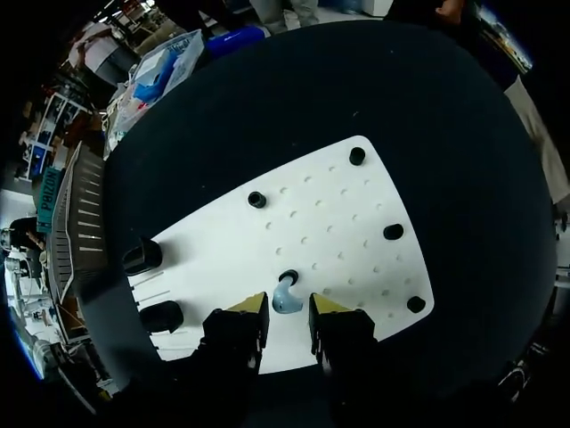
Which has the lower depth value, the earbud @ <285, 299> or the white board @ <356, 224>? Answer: The earbud is the nearer one.
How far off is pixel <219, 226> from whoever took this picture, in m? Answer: I'd estimate 0.146m.
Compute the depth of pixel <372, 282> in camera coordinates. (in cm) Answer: Depth: 12.2cm.
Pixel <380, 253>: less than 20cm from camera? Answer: yes
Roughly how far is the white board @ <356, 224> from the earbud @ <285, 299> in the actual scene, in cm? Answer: ~7.1cm
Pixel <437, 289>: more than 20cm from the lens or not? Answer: no
